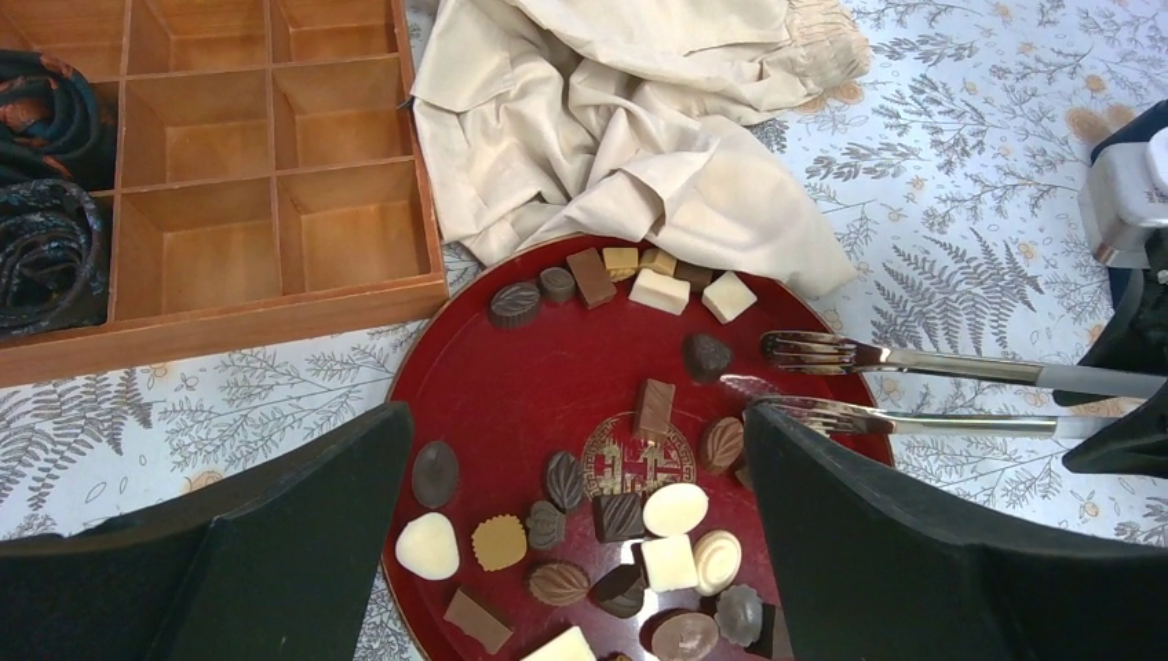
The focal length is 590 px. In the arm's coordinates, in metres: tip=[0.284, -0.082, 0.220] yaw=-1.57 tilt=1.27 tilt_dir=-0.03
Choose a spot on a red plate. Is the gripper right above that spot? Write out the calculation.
Red plate: pixel (525, 391)
Going straight down, the gripper lands at: (546, 506)
Offset right in the picture ≈ -0.014 m
Offset up in the picture ≈ 0.070 m
Picture right, in the arm's axes = (cos(yaw), sin(yaw)) = (cos(-1.57), sin(-1.57)) = (0.001, -1.000)
Picture up, in the arm's axes = (-sin(yaw), cos(yaw)) = (1.000, 0.001)
Move = offset right × picture right + offset up × picture up = -0.014 × (0.001, -1.000) + 0.070 × (1.000, 0.001) = (0.070, 0.014) m
Goal = tip + move = (0.284, -0.082) + (0.070, 0.014) = (0.354, -0.068) m
Length of the move = √(0.070² + 0.014²) = 0.071 m
Lined up (within 0.02 m)? 0.071 ≥ 0.02, so no
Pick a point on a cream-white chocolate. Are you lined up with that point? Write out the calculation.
Cream-white chocolate: pixel (675, 510)
Going straight down, the gripper lands at: (546, 506)
Offset right in the picture ≈ 0.073 m
Offset up in the picture ≈ 0.000 m
Picture right, in the arm's axes = (cos(yaw), sin(yaw)) = (cos(-1.57), sin(-1.57)) = (0.001, -1.000)
Picture up, in the arm's axes = (-sin(yaw), cos(yaw)) = (1.000, 0.001)
Move = offset right × picture right + offset up × picture up = 0.073 × (0.001, -1.000) + 0.000 × (1.000, 0.001) = (0.000, -0.073) m
Goal = tip + move = (0.284, -0.082) + (0.000, -0.073) = (0.284, -0.155) m
Length of the move = √(0.000² + (-0.073)²) = 0.073 m
Lined up (within 0.02 m)? 0.073 ≥ 0.02, so no
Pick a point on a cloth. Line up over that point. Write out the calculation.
Cloth: pixel (58, 124)
Going straight down, the gripper lands at: (546, 506)
Offset right in the picture ≈ -0.278 m
Offset up in the picture ≈ 0.192 m
Picture right, in the arm's axes = (cos(yaw), sin(yaw)) = (cos(-1.57), sin(-1.57)) = (0.001, -1.000)
Picture up, in the arm's axes = (-sin(yaw), cos(yaw)) = (1.000, 0.001)
Move = offset right × picture right + offset up × picture up = -0.278 × (0.001, -1.000) + 0.192 × (1.000, 0.001) = (0.192, 0.278) m
Goal = tip + move = (0.284, -0.082) + (0.192, 0.278) = (0.476, 0.196) m
Length of the move = √(0.192² + 0.278²) = 0.338 m
Lined up before the move (within 0.02 m)? 0.338 ≥ 0.02, so no
